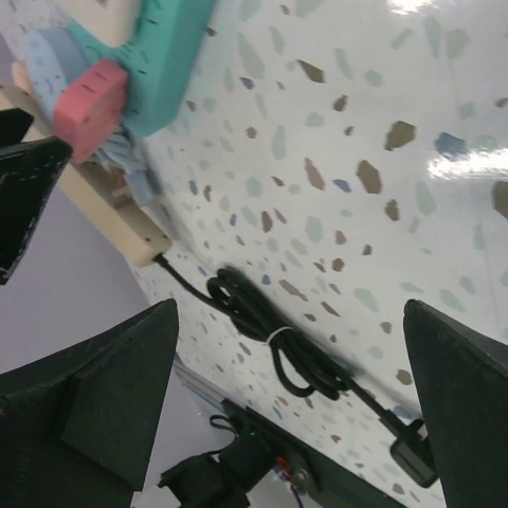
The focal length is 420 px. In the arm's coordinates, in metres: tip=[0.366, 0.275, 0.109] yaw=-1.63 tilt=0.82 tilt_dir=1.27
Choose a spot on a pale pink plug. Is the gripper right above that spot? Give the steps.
Pale pink plug: pixel (87, 115)
Spot straight below the gripper: (432, 210)
Gap right in the picture ≈ -0.188 m
Gap up in the picture ≈ 0.017 m
Picture right, in the arm's axes = (cos(yaw), sin(yaw)) = (cos(-1.63), sin(-1.63)) = (-0.059, -0.998)
Picture up, in the arm's axes = (-sin(yaw), cos(yaw)) = (0.998, -0.059)
Move = gap right * picture right + gap up * picture up = -0.188 * (-0.059, -0.998) + 0.017 * (0.998, -0.059) = (0.028, 0.187) m
New position = tip + move = (0.366, 0.275) + (0.028, 0.187) = (0.394, 0.462) m
Length of the move = sqrt(0.028^2 + 0.187^2) = 0.189 m
Lined up (within 0.02 m)? 0.189 >= 0.02, so no
